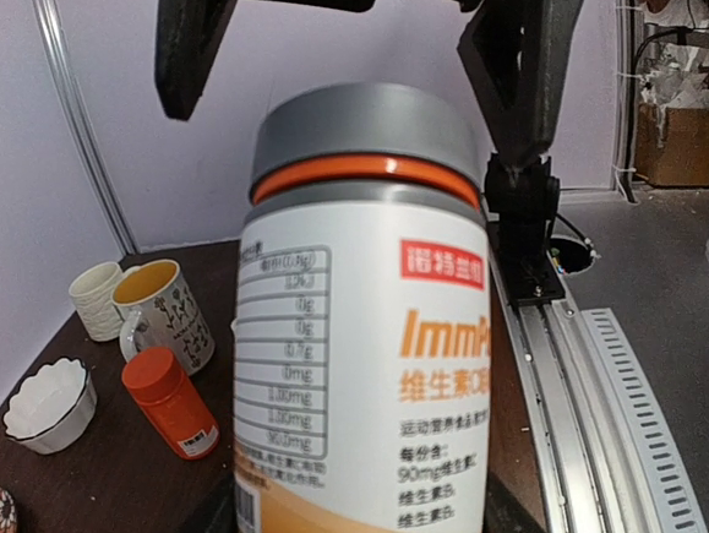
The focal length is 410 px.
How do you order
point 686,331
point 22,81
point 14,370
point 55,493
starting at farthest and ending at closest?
1. point 22,81
2. point 14,370
3. point 686,331
4. point 55,493

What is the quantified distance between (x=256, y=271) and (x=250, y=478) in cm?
3.6

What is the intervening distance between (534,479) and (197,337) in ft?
1.215

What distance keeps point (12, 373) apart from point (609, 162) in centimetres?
109.1

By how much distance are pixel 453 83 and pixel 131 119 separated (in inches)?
23.69

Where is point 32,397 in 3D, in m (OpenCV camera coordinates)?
(-0.424, 0.168, 0.409)

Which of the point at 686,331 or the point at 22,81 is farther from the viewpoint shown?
the point at 22,81

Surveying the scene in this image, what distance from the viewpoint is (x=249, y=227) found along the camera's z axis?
75 mm

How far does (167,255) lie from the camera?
2.485 ft

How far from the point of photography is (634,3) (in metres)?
0.459

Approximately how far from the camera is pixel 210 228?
806mm

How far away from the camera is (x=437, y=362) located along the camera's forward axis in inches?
2.40

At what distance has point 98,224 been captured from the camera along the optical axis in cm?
76.0

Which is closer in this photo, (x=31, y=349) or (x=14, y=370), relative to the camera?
(x=14, y=370)

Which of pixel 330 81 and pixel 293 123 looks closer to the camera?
pixel 293 123

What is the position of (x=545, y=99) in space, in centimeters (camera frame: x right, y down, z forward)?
(4.3, -3.8, 8.2)

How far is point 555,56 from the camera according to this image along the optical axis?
8.3 centimetres

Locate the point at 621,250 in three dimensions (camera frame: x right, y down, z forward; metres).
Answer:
(0.376, -0.025, 0.498)

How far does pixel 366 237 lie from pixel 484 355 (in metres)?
0.030

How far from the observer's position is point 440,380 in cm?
6.1

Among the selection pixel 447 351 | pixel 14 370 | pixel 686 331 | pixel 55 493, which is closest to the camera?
pixel 447 351

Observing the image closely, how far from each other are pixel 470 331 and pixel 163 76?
0.074 metres

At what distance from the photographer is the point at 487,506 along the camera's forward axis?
3.00 inches
